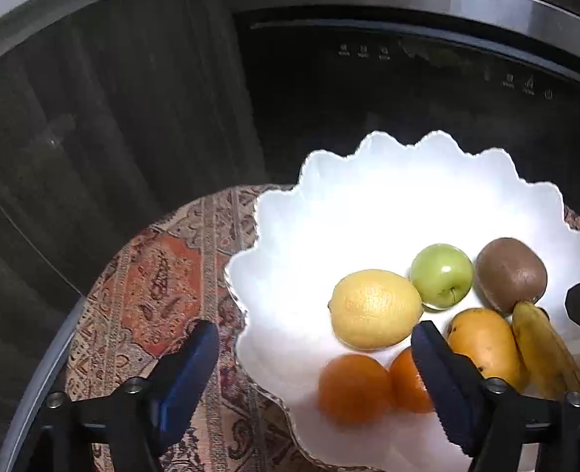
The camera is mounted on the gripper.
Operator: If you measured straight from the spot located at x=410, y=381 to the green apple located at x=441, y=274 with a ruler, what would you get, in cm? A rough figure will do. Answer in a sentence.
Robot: That's roughly 8 cm.
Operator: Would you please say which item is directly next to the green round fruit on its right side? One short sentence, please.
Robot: A dark brown, rounded item is next to the green fruit on its right.
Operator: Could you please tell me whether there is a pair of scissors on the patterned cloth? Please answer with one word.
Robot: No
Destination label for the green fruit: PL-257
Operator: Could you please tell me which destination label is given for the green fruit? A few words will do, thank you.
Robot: PL-257
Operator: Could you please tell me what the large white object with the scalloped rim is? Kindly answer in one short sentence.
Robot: It is a bowl.
